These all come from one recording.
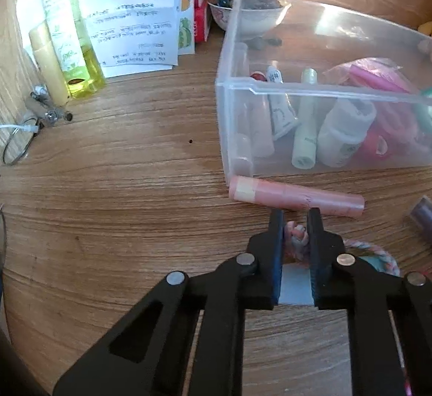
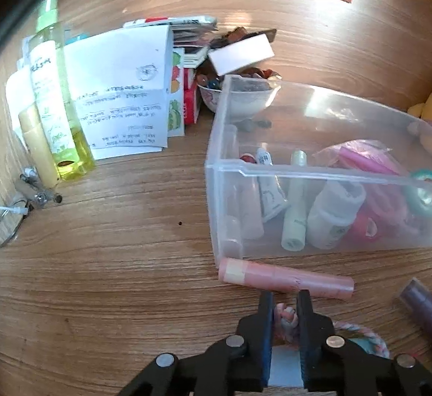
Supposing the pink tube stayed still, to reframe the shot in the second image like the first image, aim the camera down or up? down
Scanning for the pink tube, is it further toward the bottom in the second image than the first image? yes
